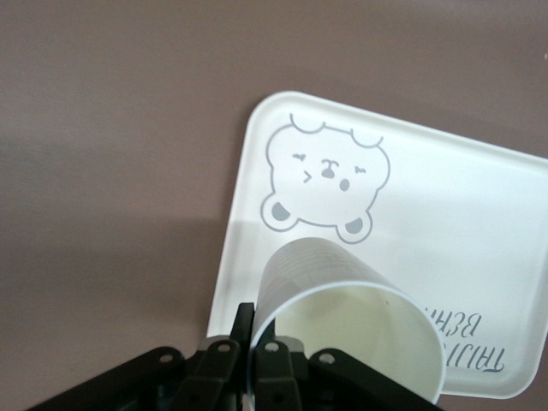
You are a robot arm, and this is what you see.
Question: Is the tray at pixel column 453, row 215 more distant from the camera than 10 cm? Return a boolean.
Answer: True

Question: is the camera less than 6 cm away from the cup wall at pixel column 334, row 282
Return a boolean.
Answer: False

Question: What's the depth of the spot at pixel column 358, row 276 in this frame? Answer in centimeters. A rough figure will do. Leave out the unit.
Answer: 13

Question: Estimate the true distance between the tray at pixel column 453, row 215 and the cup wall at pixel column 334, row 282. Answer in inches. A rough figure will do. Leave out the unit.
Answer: 8

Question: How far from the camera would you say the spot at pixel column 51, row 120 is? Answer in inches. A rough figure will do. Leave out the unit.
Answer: 9

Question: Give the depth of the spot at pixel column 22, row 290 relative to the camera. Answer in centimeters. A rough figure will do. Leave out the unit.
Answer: 23

